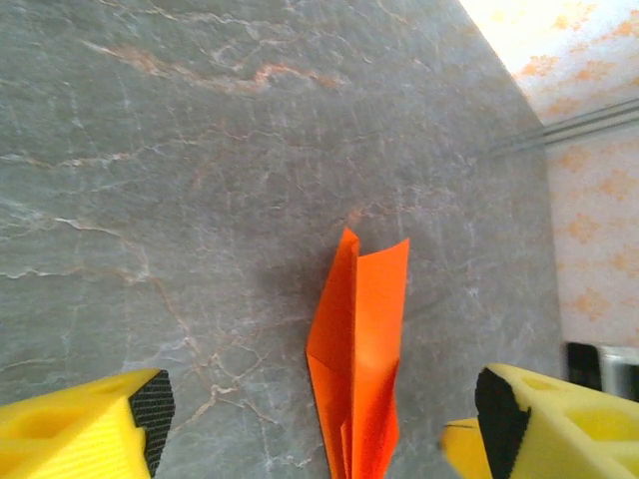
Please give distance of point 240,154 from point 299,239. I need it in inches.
2.4 inches

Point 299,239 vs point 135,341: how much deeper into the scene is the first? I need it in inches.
3.0 inches

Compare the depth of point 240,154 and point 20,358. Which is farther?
point 240,154

